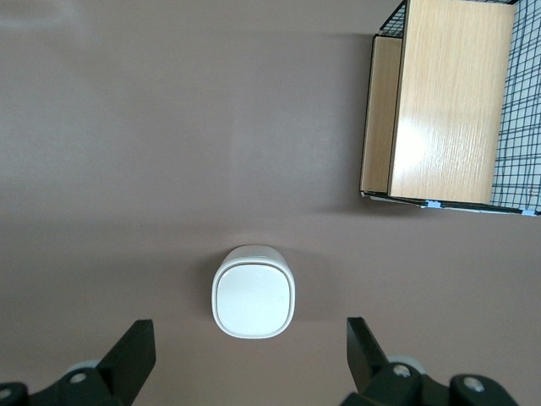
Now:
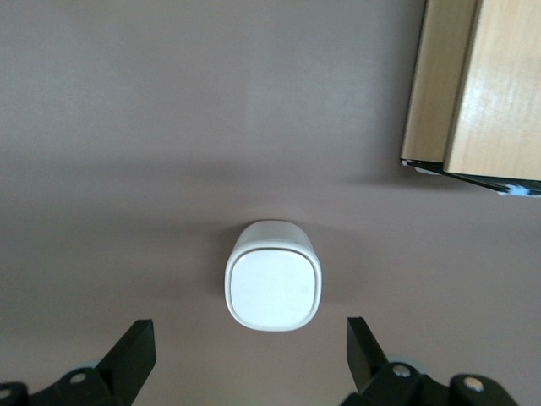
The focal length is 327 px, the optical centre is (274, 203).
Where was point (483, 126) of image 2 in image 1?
[413, 160]
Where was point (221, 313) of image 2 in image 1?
[207, 333]
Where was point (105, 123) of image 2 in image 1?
[110, 163]
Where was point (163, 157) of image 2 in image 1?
[159, 192]
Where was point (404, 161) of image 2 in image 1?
[362, 192]
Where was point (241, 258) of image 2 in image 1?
[225, 273]
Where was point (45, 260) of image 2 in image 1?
[45, 286]
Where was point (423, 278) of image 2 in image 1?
[387, 295]
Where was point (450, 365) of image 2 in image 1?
hidden
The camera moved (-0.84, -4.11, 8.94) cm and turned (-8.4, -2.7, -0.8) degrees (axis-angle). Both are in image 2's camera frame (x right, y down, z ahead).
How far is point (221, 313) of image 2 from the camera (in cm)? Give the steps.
In image 1: (207, 333)
Lens distortion: small
With the camera's turn undone = (207, 333) rotated by (8.4, 2.7, 0.8) degrees = (224, 279)
Shift in y = 279 - 313 = -34 px
Pixels from centre = 279 - 203 = 76 px
Depth = (focal length * move down - pixels from centre * move ahead) / shift = (327 * (-4.11) - 76 * 8.94) / (-34) = (-1343.97 - 679.44) / (-34) = -2023.41 / (-34) = 59.5 cm
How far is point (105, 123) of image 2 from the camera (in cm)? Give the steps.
In image 1: (110, 163)
Lens distortion: small
With the camera's turn undone = (110, 163) rotated by (8.4, 2.7, 0.8) degrees = (125, 112)
Shift in x = 125 - 105 = 20 px
Pixels from centre = 125 - 274 = -149 px
Depth = (focal length * move right - pixels from centre * move ahead) / shift = (327 * (-0.84) - (-149) * 8.94) / 20 = (-274.68 - (-1332.06)) / 20 = 1057.38 / 20 = 52.9 cm
